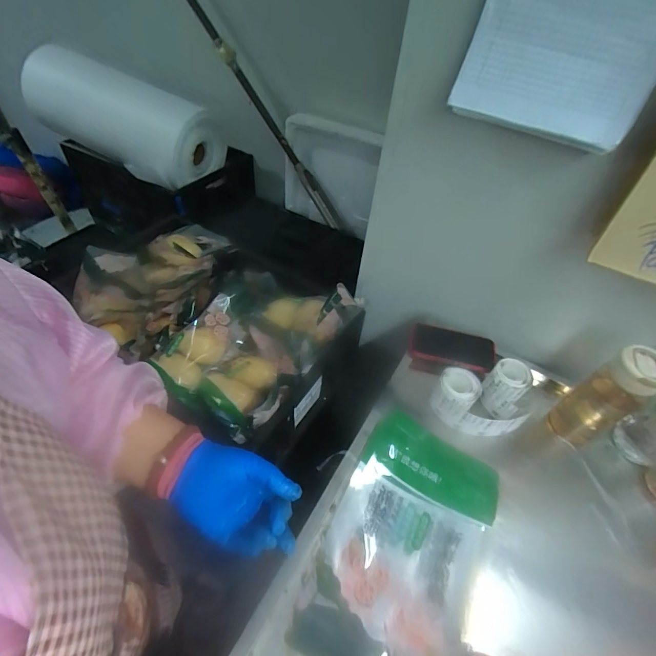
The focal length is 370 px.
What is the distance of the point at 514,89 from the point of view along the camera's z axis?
19.09 inches

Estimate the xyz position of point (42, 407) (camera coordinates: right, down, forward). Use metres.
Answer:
(-0.206, 0.057, 0.266)

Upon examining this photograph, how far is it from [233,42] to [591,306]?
1.227m

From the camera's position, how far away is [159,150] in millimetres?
1141

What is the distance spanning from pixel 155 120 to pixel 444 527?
1.273 m

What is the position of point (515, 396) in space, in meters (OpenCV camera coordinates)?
(0.329, 0.121, 0.646)

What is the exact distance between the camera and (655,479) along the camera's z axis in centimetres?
60.3

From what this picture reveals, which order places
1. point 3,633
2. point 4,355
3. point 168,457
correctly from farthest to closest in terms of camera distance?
point 168,457, point 4,355, point 3,633

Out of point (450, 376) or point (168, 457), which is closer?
point (168, 457)

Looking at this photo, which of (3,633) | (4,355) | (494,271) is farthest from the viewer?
(494,271)

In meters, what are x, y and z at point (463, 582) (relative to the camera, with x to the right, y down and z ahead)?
(0.180, 0.339, 0.492)

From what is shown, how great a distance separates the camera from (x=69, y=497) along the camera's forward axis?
0.774 feet

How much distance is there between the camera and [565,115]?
1.531ft

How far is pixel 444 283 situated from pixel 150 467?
680 millimetres

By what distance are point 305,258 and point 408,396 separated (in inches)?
25.47

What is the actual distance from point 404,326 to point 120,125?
105.2 centimetres

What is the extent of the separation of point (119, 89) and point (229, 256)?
68.0 cm

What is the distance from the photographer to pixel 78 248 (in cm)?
149.1

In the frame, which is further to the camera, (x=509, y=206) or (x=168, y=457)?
(x=509, y=206)

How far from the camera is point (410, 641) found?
1.481 ft

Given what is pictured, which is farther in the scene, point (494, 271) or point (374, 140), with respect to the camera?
point (374, 140)

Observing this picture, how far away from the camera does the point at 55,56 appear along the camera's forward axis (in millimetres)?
1058

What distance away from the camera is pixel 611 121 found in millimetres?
440
